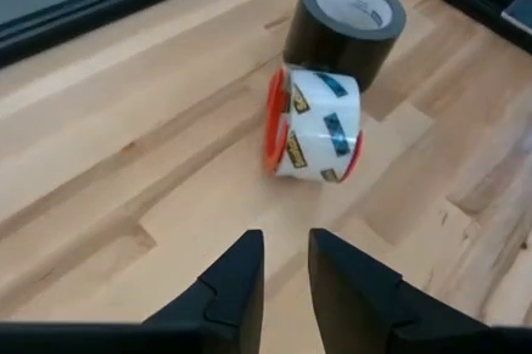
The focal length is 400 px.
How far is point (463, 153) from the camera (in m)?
0.401
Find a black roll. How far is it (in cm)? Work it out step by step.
Position in the image: (351, 15)
Edges: (296, 10), (392, 45)
Apparent size = sqrt((392 - 296)^2 + (45 - 10)^2) = 102 px
Real size ≈ 9.7 cm
Distance from the camera = focal length * real size / apparent size = 400 * 9.7 / 102 = 38.0 cm
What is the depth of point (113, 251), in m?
0.289
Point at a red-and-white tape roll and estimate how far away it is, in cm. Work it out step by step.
Position in the image: (313, 123)
Edges: (309, 180), (318, 72)
Apparent size = sqrt((318 - 309)^2 + (180 - 72)^2) = 108 px
Real size ≈ 8.0 cm
Distance from the camera = focal length * real size / apparent size = 400 * 8.0 / 108 = 29.6 cm
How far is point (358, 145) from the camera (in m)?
0.291
